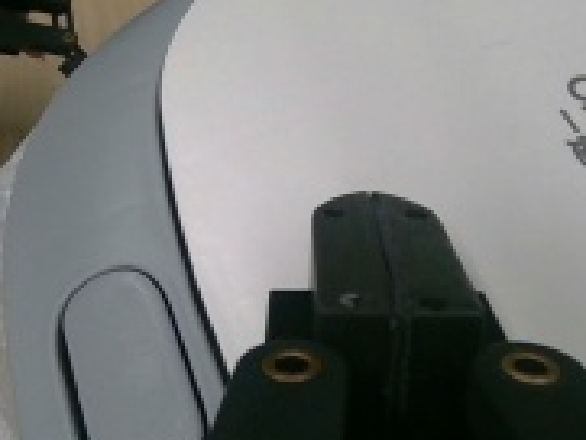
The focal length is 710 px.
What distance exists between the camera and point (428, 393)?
3.00 inches

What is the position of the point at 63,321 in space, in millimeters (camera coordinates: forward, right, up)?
(127, -41, -18)

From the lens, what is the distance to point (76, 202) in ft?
0.450

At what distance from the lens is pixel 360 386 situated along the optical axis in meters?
0.077

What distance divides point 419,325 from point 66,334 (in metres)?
0.075

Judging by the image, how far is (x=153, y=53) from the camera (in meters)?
0.153

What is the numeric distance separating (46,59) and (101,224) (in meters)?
0.397

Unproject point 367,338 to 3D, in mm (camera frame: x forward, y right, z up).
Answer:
(77, 8, -13)

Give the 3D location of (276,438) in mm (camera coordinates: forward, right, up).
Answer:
(61, -1, -19)

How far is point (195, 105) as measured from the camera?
142 millimetres

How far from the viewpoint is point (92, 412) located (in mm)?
119

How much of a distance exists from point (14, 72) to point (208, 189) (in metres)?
0.415

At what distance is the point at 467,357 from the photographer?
0.248 ft

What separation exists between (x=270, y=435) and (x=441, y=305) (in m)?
0.027

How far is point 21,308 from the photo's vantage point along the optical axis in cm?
13.2

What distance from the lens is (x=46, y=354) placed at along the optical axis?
4.97 inches
